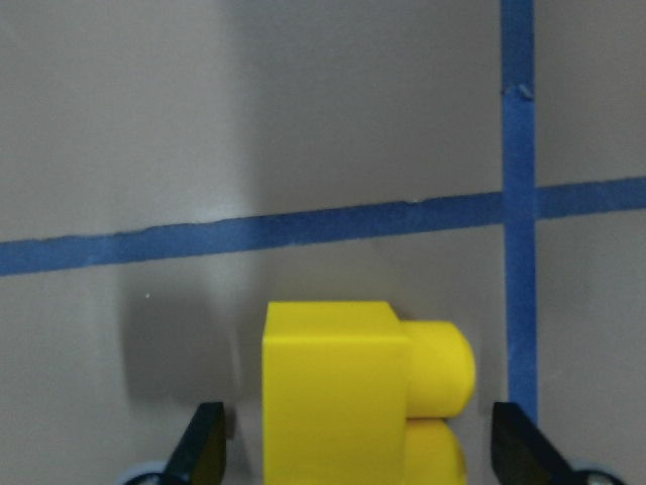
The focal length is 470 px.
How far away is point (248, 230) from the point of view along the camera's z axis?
0.145 meters

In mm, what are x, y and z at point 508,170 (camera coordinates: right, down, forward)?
(57, -23, 147)

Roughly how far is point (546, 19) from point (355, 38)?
0.189 feet

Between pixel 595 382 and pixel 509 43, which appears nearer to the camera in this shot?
pixel 509 43

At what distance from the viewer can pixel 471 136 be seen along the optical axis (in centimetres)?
14.4

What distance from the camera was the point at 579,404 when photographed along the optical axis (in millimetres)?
163

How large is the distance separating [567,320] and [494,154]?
0.062 m

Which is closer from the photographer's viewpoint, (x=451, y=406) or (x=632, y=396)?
(x=451, y=406)

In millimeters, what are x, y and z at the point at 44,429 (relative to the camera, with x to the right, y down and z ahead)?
(-92, 60, 152)

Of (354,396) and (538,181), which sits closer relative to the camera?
(354,396)

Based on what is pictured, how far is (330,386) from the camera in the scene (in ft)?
0.401

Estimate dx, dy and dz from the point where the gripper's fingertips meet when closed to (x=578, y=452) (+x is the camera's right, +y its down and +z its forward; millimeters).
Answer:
(78, 16, 6)

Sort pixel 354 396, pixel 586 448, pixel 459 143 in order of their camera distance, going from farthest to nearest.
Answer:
1. pixel 586 448
2. pixel 459 143
3. pixel 354 396

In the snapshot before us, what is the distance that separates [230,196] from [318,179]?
27 millimetres

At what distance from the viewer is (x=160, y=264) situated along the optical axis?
0.145 meters

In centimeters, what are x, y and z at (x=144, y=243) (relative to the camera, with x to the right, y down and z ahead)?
(-5.5, 0.0, 14.3)

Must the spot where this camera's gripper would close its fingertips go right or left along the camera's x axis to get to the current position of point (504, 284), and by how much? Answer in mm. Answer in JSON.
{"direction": "right", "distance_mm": 46}

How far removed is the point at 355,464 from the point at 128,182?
0.104 metres

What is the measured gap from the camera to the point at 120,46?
134 mm

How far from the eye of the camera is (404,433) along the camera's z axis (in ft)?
0.417

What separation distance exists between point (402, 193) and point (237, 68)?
6.2 cm

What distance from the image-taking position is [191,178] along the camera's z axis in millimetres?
141

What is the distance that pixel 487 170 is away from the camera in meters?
0.146

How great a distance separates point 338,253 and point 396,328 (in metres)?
0.032

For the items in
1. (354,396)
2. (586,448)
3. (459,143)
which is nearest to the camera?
(354,396)

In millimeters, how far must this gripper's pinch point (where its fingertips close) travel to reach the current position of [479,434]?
42
